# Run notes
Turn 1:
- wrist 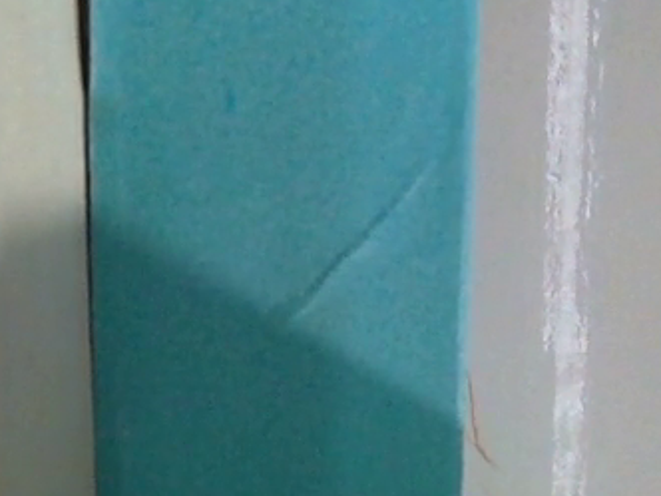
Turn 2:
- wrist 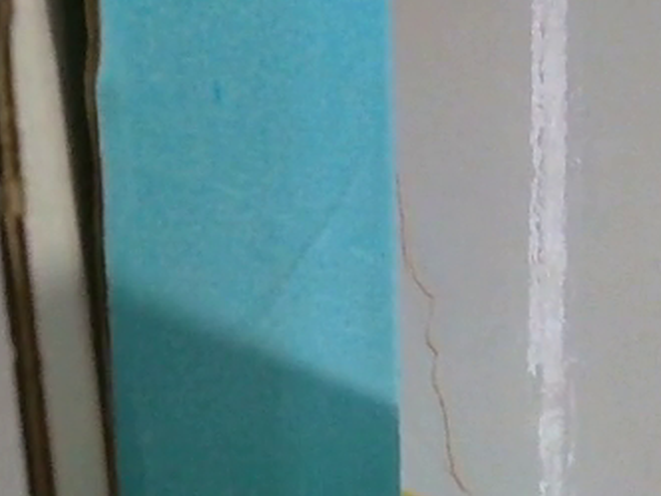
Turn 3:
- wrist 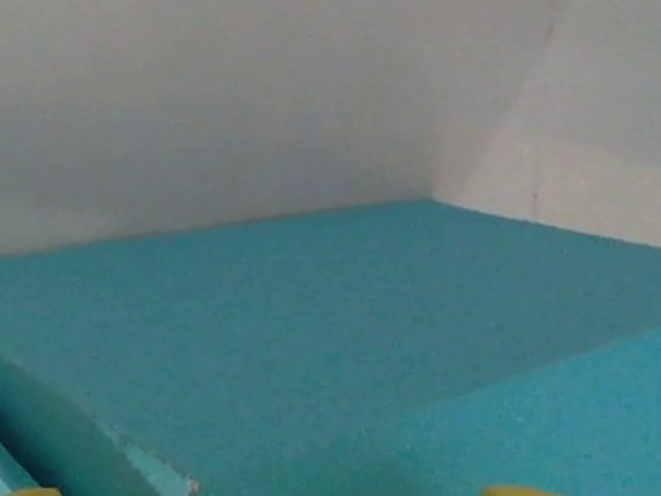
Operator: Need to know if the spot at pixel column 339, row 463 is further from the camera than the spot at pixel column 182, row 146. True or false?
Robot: false
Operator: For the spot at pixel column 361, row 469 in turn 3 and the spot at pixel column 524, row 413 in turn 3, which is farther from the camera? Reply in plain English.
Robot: The spot at pixel column 524, row 413 in turn 3 sits farther back.
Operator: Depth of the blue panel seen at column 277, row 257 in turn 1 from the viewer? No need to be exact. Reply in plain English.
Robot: About 6 centimetres from the camera.
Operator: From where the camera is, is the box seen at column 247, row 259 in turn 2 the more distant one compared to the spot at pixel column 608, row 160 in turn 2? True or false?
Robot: false
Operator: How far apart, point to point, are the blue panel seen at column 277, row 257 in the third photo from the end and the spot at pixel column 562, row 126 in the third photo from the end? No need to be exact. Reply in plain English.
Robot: Estimated: 14 centimetres.
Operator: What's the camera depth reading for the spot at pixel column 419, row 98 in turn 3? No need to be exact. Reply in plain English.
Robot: Estimated at 28 centimetres.
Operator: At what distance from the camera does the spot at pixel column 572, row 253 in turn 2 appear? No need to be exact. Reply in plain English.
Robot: That's 20 centimetres.
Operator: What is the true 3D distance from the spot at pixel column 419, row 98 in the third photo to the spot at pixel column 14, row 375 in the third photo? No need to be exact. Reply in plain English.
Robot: 19 centimetres
